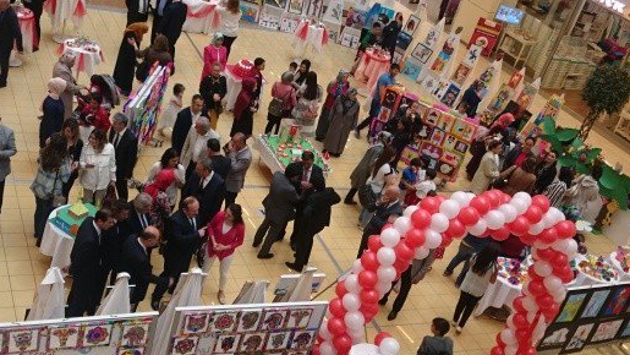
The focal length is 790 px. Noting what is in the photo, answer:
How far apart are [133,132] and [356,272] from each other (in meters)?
3.87

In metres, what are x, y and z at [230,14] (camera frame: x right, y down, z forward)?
(-1.61, -3.10, 14.99)

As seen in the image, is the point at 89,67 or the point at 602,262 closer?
the point at 602,262

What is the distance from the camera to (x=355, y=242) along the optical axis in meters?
11.5

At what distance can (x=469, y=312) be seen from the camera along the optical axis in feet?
33.3

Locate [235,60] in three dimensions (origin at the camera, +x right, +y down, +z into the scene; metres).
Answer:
(-1.62, -2.37, 16.00)

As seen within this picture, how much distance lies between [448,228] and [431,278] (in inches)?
132

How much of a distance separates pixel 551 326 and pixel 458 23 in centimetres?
1383

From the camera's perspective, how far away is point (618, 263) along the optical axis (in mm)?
11041

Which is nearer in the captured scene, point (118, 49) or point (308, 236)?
point (308, 236)

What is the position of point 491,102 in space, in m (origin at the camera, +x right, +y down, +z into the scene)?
(3.78, -1.61, 17.03)

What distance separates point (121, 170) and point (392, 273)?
393cm

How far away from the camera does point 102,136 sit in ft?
29.8

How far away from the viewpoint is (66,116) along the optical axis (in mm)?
10742

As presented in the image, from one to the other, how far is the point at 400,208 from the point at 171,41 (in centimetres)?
676

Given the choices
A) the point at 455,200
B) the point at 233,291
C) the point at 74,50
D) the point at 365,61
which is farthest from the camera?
the point at 365,61

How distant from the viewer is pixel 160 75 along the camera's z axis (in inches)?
444

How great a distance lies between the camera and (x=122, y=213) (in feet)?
25.4

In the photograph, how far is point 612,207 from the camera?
13878 mm

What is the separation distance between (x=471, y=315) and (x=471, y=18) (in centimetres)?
1279

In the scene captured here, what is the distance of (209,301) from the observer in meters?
9.37

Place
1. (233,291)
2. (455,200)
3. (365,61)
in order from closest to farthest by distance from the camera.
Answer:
1. (455,200)
2. (233,291)
3. (365,61)

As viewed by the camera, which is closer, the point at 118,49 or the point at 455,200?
the point at 455,200
